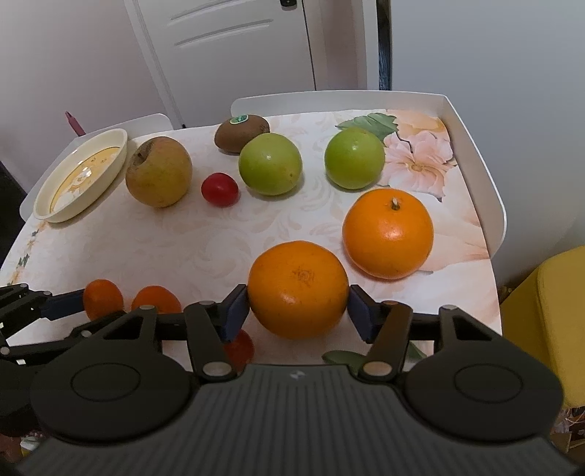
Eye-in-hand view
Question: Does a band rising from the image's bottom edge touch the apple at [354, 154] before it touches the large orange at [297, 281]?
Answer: no

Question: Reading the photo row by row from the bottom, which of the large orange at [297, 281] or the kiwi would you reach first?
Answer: the large orange

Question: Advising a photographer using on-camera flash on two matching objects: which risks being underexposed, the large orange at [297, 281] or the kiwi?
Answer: the kiwi

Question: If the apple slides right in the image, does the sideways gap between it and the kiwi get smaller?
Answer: no

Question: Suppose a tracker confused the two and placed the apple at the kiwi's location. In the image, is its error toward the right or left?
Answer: left

